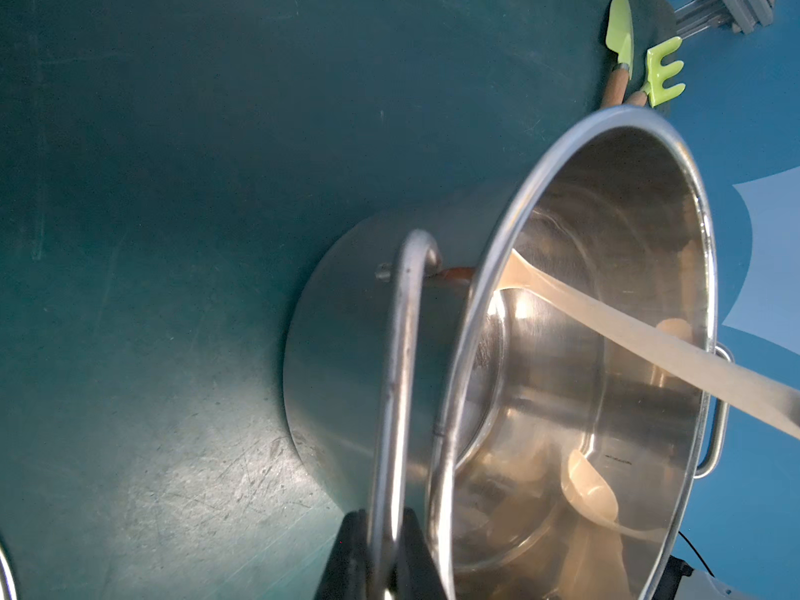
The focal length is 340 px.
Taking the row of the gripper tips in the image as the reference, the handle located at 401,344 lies above it.
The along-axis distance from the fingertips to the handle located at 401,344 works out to 0.7 centimetres.
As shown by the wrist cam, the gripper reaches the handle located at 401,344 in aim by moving up.
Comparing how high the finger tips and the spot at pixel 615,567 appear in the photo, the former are higher.
